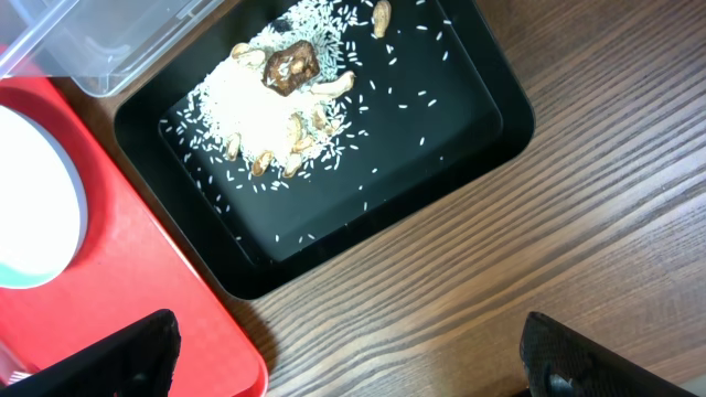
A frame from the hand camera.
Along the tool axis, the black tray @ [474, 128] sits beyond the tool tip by 19.7 centimetres.
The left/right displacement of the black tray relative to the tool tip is 9.4 centimetres right.
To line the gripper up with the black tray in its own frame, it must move 0.6 centimetres up.
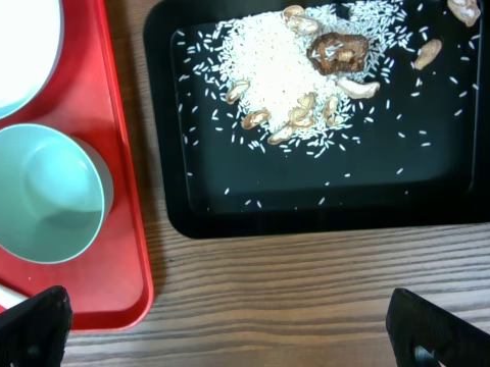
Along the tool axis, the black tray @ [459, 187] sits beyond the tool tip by 18.2 centimetres.
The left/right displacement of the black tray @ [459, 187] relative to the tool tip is 19.6 centimetres right.
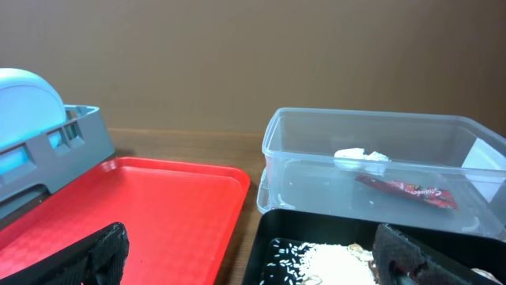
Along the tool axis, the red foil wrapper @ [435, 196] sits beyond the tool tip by 18.6 centimetres.
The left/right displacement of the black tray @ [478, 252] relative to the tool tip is 24.5 centimetres right.
